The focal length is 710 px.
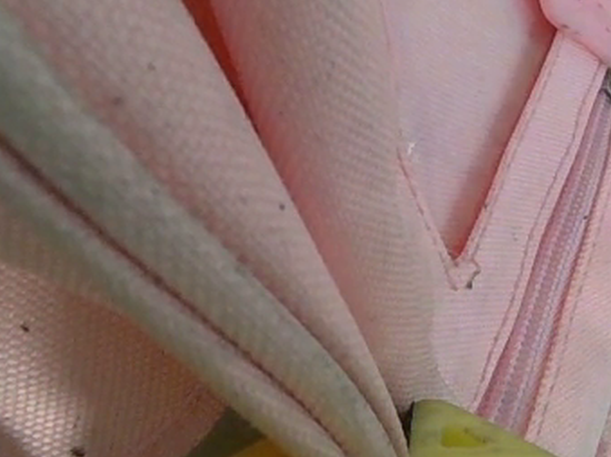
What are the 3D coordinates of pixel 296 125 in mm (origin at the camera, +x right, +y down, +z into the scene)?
(-1, -12, 80)

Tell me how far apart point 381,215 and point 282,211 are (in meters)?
0.018

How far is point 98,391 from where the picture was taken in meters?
0.085

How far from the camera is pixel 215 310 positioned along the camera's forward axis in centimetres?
6.7

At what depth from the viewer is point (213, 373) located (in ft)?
0.225

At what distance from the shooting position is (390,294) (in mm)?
89

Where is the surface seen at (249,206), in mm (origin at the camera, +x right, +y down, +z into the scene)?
(-5, -2, 70)

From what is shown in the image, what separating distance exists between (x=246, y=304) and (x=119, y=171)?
0.056 feet

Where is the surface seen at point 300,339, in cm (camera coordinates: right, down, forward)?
(0.0, 1.1, 7.1)

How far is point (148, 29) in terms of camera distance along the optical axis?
6.4 cm

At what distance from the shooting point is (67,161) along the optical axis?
61mm

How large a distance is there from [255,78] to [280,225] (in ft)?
0.057

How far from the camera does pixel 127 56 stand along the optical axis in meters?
0.062

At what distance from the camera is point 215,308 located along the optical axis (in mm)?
67

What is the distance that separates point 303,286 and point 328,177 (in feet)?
0.049

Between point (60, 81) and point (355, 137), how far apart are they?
3.4 cm

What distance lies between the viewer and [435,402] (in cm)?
9.2

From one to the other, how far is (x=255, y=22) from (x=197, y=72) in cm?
1.2
